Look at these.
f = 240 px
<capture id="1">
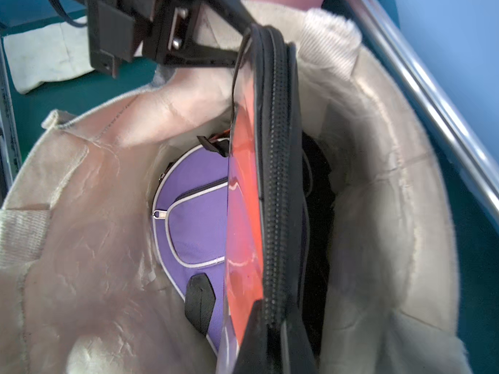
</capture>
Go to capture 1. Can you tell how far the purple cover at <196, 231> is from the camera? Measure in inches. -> Around 14.0 inches.
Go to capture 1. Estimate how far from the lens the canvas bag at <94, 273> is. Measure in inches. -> The camera is 10.6 inches from the canvas bag at <94, 273>.
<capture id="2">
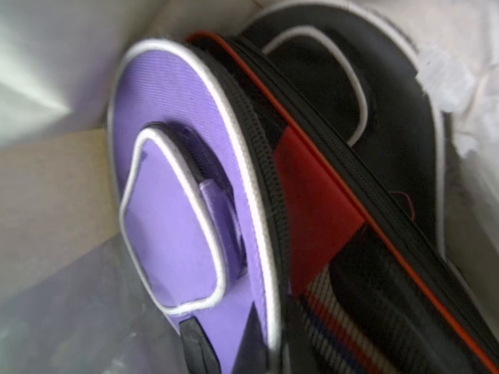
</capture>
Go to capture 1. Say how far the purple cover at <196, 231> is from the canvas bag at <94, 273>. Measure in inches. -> The distance is about 5.0 inches.
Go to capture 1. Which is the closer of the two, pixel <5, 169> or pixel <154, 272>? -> Pixel <154, 272> is closer.
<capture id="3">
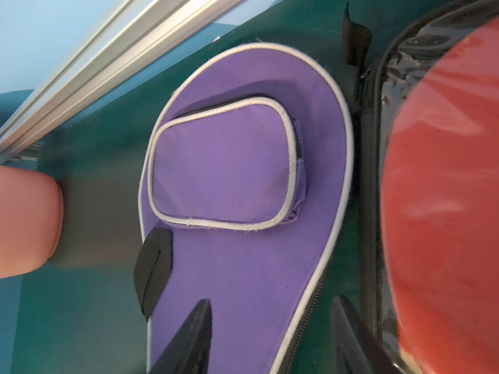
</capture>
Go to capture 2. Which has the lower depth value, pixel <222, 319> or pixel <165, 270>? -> Pixel <222, 319> is in front.
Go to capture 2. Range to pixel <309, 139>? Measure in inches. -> Estimated at 4.4 inches.
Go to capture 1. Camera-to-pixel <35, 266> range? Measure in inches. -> Depth: 8.3 inches.
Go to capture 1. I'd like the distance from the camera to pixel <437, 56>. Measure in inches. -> Somewhere near 17.0 inches.
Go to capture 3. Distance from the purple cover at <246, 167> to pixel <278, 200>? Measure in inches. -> About 1.4 inches, straight-line.
